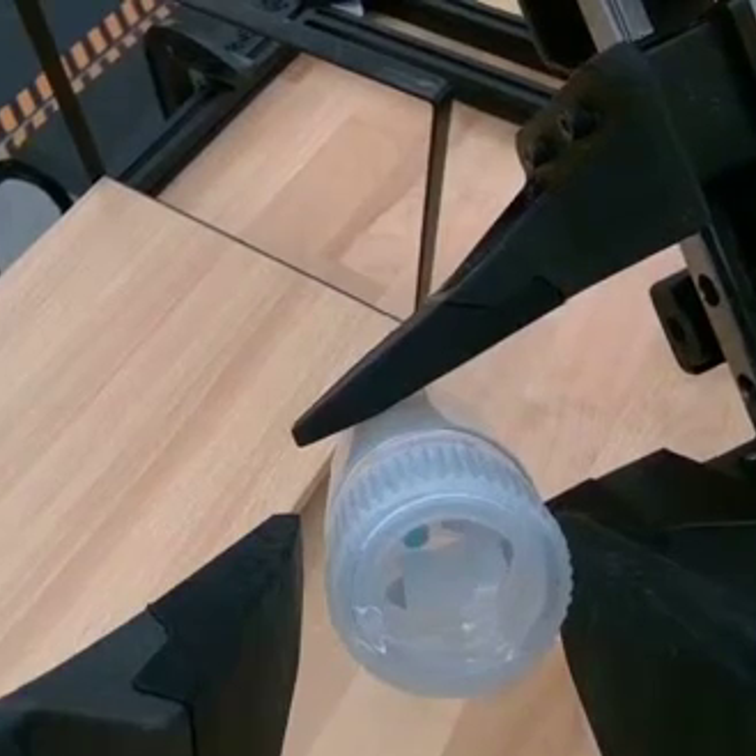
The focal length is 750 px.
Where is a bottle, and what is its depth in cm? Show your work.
Position in the image: (449, 550)
Endpoints: (331, 615), (534, 492)
Size in the image = sqrt((534 - 331)**2 + (615 - 492)**2) = 237 px
Actual size ~ 2.9 cm
Depth = focal length * actual size / size in the image = 750 * 2.9 / 237 = 9.2 cm
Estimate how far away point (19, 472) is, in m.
0.318
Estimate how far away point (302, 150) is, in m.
0.466
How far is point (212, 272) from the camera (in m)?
0.366
